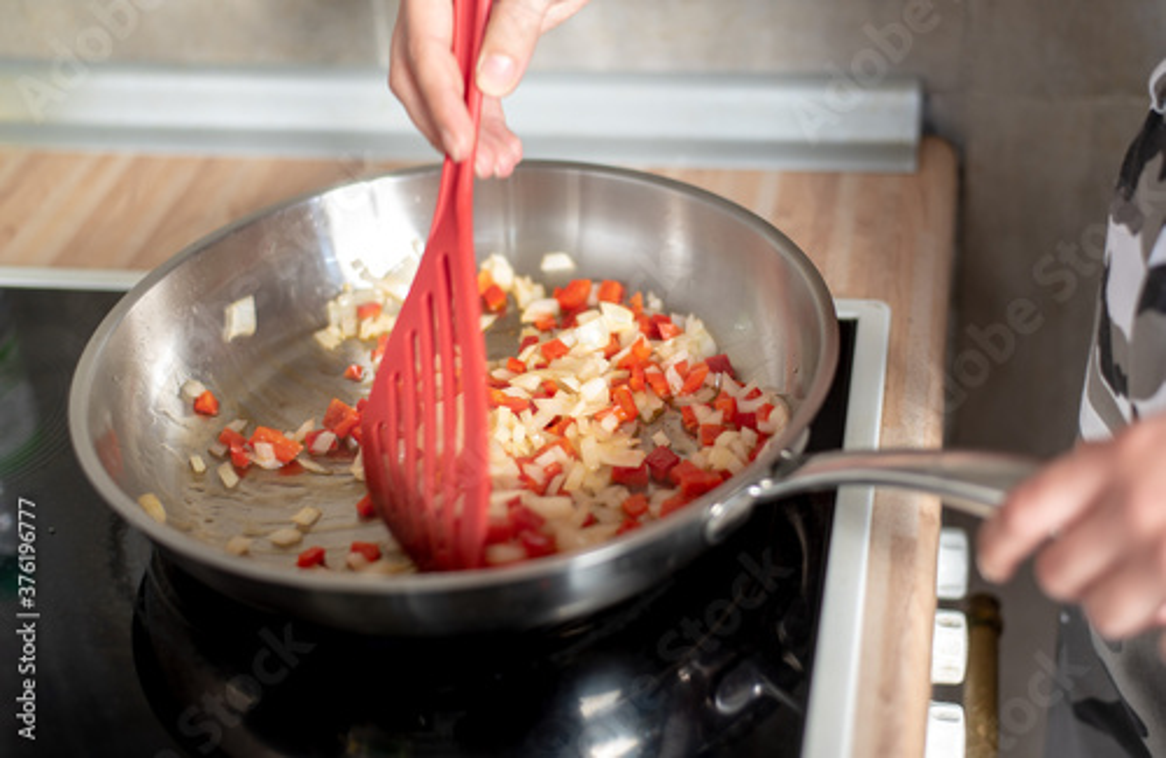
excess range of the point at (257, 148) relative to the pan handle at (884, 472) - 40.0 cm.
more distant of the point at (362, 523) / the point at (110, 234) - The point at (110, 234).
the stainless steel frying pan distance to camera - 86.6 cm.
